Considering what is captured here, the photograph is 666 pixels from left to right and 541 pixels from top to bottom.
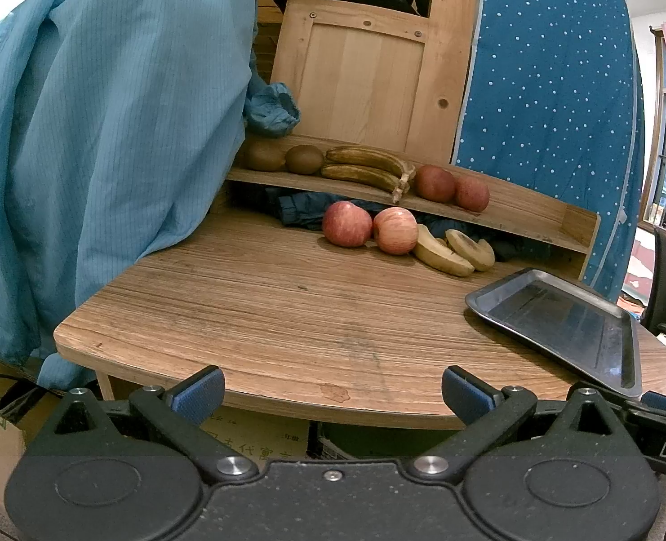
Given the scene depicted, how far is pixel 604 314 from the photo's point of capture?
0.372 metres

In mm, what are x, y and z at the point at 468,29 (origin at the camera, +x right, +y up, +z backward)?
(252, 454, -472)

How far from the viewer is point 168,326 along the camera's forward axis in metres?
0.200

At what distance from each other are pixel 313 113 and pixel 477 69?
1.053 feet

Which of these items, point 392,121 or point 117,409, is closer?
point 117,409

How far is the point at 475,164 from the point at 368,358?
519 mm

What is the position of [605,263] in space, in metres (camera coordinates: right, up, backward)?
(0.619, 0.026, -0.582)

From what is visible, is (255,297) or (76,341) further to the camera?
(255,297)

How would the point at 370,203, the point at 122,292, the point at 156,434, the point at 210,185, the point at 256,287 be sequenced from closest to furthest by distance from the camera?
the point at 156,434
the point at 122,292
the point at 256,287
the point at 210,185
the point at 370,203

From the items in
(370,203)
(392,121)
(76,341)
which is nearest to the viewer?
(76,341)

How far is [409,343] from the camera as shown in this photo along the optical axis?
0.779 feet

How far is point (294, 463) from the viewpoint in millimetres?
58

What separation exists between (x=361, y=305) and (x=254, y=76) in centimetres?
50.1

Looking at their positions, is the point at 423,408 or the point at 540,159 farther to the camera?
the point at 540,159

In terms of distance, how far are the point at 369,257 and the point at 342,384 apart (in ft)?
0.789

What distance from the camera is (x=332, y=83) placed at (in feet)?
1.745

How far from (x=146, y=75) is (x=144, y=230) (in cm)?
15.3

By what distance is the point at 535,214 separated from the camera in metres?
0.594

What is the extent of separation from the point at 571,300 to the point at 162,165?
0.545 m

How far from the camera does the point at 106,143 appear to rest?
0.798 ft

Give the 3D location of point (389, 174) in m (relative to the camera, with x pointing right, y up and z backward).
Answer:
(0.088, 0.152, -0.512)

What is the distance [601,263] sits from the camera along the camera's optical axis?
58.8cm

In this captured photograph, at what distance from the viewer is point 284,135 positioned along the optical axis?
519 mm
